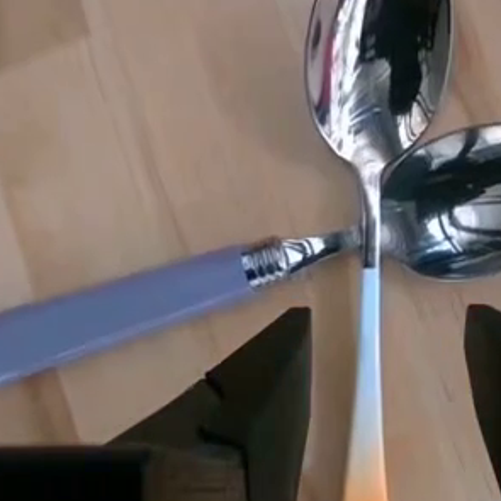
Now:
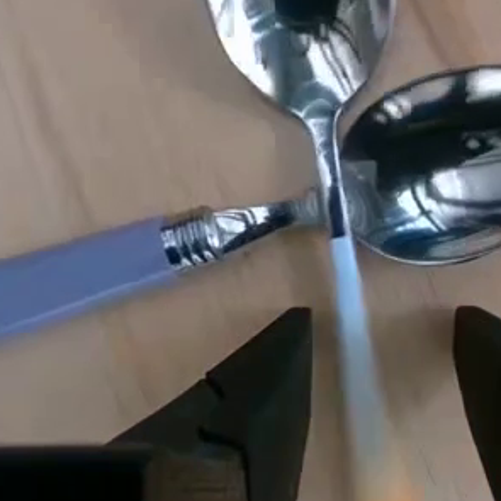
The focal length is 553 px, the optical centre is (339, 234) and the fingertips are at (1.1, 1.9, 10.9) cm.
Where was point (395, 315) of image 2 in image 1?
[432, 325]
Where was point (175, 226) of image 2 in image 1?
[252, 252]
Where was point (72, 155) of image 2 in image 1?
[172, 198]
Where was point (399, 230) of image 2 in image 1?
[429, 251]
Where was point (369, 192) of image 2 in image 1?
[406, 221]
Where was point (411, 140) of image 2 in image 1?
[439, 180]
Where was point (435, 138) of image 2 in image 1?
[456, 179]
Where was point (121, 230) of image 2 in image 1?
[207, 255]
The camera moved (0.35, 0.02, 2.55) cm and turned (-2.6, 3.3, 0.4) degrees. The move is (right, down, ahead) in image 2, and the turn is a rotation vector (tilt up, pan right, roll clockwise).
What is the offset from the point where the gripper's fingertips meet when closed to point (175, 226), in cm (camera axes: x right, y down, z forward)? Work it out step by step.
Match in image 1: (252, 252)
Lens distortion: small
Corrected for the turn = (252, 252) rotated by (2.6, -3.3, -0.4) degrees = (219, 228)
Parallax in x = 219 - 175 = 44 px
Pixels from centre = 219 - 339 = -120 px
Depth = (focal length * move right - pixels from centre * move ahead) / parallax = (553 * 0.35 - (-120) * 2.55) / 44 = (193.55 - (-306)) / 44 = 499.55 / 44 = 11.4 cm
Right of the camera = (x - centre x) * depth / focal length = (175 - 339) * 11.4 / 553 = -3.4 cm
Down from the camera = (y - centre y) * depth / focal length = (226 - 234) * 11.4 / 553 = -0.2 cm
Offset = (right, down, depth) - fingertips = (-3.4, -0.2, 11.4) - (1.1, 1.9, 10.9) = (-4.5, -2.1, 0.5) cm
Is that point where the fingertips would close? maybe
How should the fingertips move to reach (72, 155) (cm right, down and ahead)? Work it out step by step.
Match in image 1: (172, 198)
Lens distortion: small
Corrected for the turn = (172, 198) rotated by (2.6, -3.3, -0.4) degrees = (135, 173)
Parallax in x = 135 - 72 = 63 px
Pixels from centre = 135 - 339 = -204 px
Depth = (focal length * move right - pixels from centre * move ahead) / parallax = (553 * 0.35 - (-204) * 2.55) / 63 = (193.55 - (-520.2)) / 63 = 713.75 / 63 = 11.3 cm
Right of the camera = (x - centre x) * depth / focal length = (72 - 339) * 11.3 / 553 = -5.5 cm
Down from the camera = (y - centre y) * depth / focal length = (155 - 234) * 11.3 / 553 = -1.6 cm
Offset = (right, down, depth) - fingertips = (-5.5, -1.6, 11.3) - (1.1, 1.9, 10.9) = (-6.6, -3.5, 0.4) cm
Is that point where the fingertips would close? no
